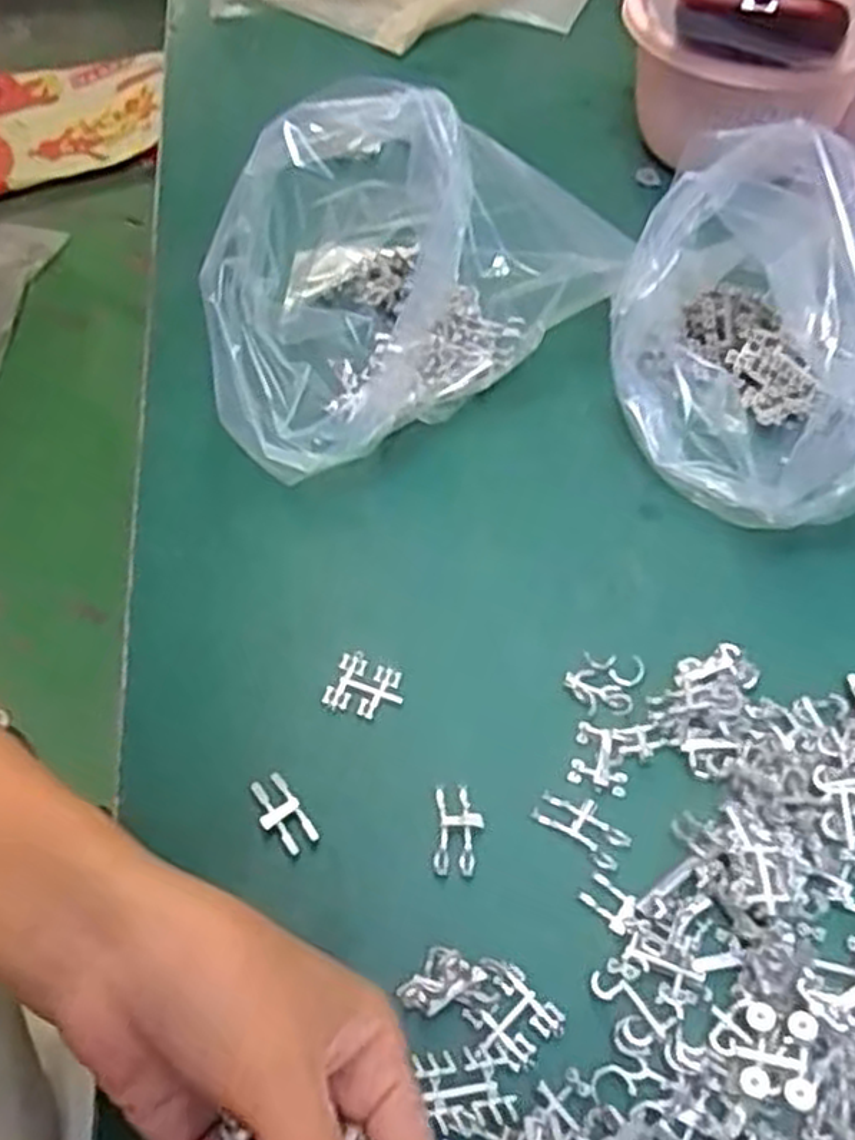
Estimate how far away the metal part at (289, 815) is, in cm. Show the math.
Edges: (255, 779), (300, 855)
Real size ≈ 3.3 cm
Apparent size = √((300 - 255)² + (855 - 779)²) = 88 px
Focal length ≈ 960 px
Distance from the camera = focal length · real size / apparent size = 960 · 3.3 / 88 = 36.0 cm
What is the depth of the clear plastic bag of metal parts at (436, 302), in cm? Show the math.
Edges: (227, 434), (553, 180)
Real size ≈ 19.3 cm
Apparent size = √((553 - 227)² + (434 - 180)²) = 413 px
Distance from the camera = focal length · real size / apparent size = 960 · 19.3 / 413 = 44.9 cm
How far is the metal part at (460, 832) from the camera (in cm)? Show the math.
Edges: (460, 785), (456, 878)
Real size ≈ 3.4 cm
Apparent size = √((460 - 456)² + (878 - 785)²) = 93 px
Distance from the camera = focal length · real size / apparent size = 960 · 3.4 / 93 = 35.1 cm
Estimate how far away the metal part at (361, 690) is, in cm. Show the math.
Edges: (335, 669), (403, 703)
Real size ≈ 3.1 cm
Apparent size = √((403 - 335)² + (703 - 669)²) = 76 px
Distance from the camera = focal length · real size / apparent size = 960 · 3.1 / 76 = 39.2 cm
